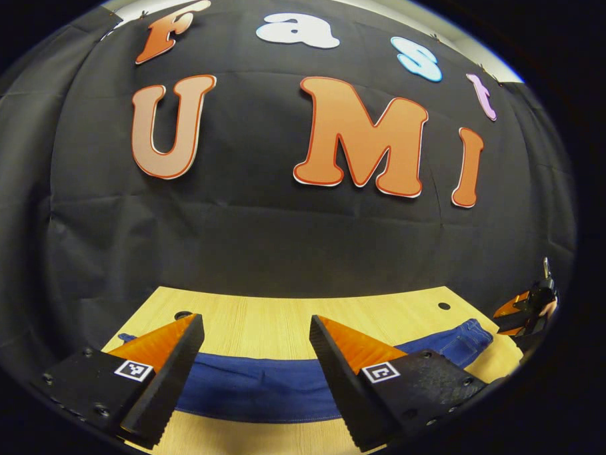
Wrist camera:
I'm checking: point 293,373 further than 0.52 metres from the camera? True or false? False
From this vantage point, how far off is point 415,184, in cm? 54.6 centimetres
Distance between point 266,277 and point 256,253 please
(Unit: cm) 9.9 centimetres
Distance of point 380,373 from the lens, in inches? 2.7 inches
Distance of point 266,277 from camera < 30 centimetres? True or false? False
